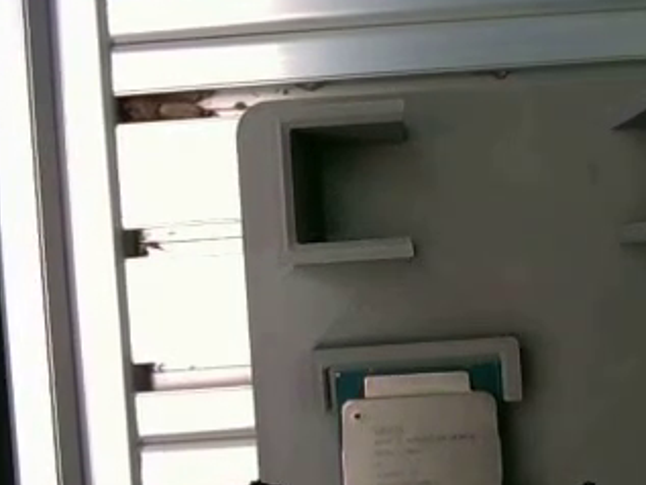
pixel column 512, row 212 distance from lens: 23 cm
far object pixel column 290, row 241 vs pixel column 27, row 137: pixel column 27, row 137
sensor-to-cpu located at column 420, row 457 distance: 22 cm
